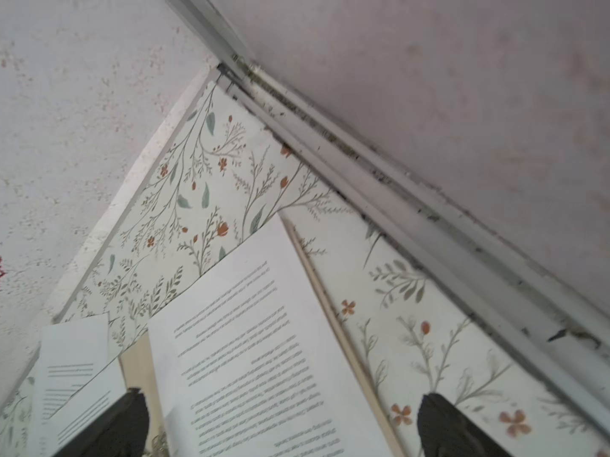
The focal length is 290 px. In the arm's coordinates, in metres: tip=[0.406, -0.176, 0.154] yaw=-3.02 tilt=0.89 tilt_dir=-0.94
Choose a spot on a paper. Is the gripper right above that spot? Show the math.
Paper: pixel (276, 439)
Going straight down, the gripper lands at: (379, 368)
Error right in the image ≈ -0.088 m
Error up in the image ≈ -0.056 m
Image right, in the arm's axes = (cos(yaw), sin(yaw)) = (cos(-3.02), sin(-3.02)) = (-0.993, -0.121)
Image up, in the arm's axes = (-sin(yaw), cos(yaw)) = (0.121, -0.993)
Move = error right · image right + error up · image up = -0.088 · (-0.993, -0.121) + (-0.056) · (0.121, -0.993) = (0.081, 0.066) m
Target = tip + move = (0.406, -0.176) + (0.081, 0.066) = (0.487, -0.110) m
Length of the move = √(0.081² + 0.066²) = 0.104 m
Lined up (within 0.02 m)? 0.104 ≥ 0.02, so no
